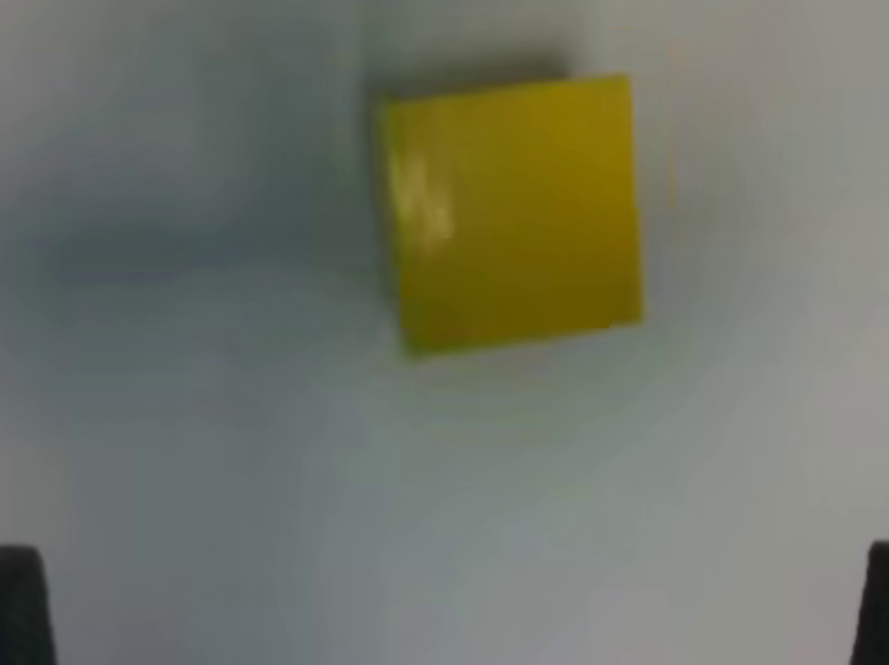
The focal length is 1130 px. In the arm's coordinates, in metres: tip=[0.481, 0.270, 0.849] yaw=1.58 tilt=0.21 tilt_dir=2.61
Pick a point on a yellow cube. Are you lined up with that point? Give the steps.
Yellow cube: at (513, 211)
Where the gripper would land: (404, 361)
Error right in the image ≈ 0.015 m
Error up in the image ≈ 0.032 m
Image right, in the arm's axes = (cos(yaw), sin(yaw)) = (cos(1.58), sin(1.58)) = (-0.009, 1.000)
Image up, in the arm's axes = (-sin(yaw), cos(yaw)) = (-1.000, -0.009)
Move = error right × image right + error up × image up = 0.015 × (-0.009, 1.000) + 0.032 × (-1.000, -0.009) = (-0.032, 0.015) m
New position = tip + move = (0.481, 0.270) + (-0.032, 0.015) = (0.449, 0.285) m
Distance to move = √((-0.032)² + 0.015²) = 0.035 m
Lined up (within 0.02 m)? 0.035 ≥ 0.02, so no
